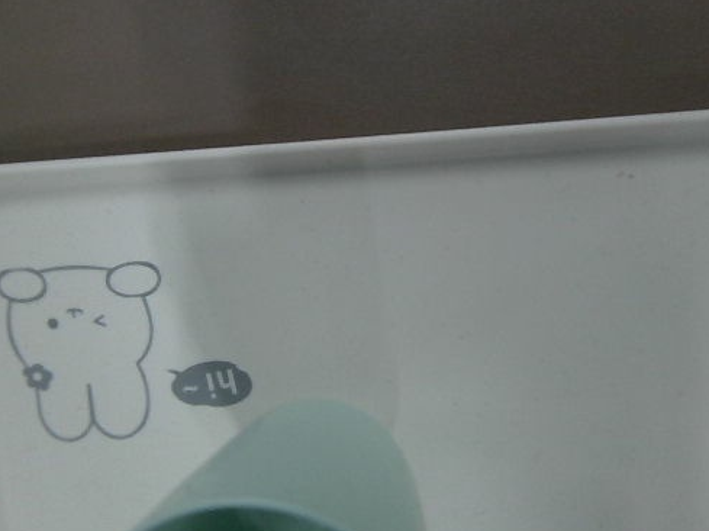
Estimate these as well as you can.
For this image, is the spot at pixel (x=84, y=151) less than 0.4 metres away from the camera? yes
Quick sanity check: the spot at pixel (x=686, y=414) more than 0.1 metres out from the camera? yes
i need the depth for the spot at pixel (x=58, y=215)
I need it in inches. 8.8 inches
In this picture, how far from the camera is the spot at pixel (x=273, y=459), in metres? 0.212 metres
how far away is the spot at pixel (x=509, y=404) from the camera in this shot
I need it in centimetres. 21.8 centimetres
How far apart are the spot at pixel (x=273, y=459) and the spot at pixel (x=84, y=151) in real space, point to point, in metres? 0.118 metres
